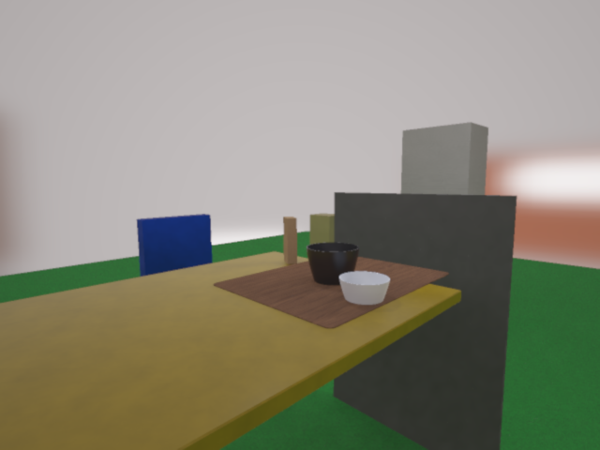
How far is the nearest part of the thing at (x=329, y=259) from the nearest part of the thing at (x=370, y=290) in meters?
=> 0.037 m
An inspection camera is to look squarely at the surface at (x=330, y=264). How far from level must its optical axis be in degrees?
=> 11°
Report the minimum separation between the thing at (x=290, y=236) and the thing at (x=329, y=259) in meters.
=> 0.142 m
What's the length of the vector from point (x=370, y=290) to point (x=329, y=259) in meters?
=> 0.154 m
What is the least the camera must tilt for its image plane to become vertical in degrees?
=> 7°
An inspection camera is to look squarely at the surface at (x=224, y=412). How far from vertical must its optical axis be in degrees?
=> 0°
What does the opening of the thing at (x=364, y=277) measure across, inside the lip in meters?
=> 0.106 m
